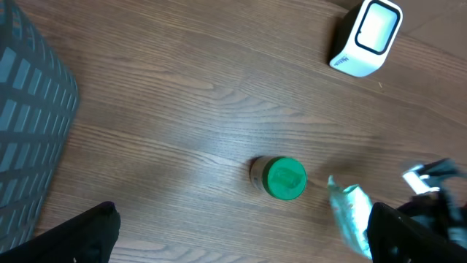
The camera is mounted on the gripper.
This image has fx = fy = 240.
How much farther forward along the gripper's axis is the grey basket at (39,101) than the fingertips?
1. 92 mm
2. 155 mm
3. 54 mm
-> 2
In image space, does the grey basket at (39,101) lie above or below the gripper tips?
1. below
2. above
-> 2
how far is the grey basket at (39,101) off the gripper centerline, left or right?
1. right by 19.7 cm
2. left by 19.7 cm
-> 2
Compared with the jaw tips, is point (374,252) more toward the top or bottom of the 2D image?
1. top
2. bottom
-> 2
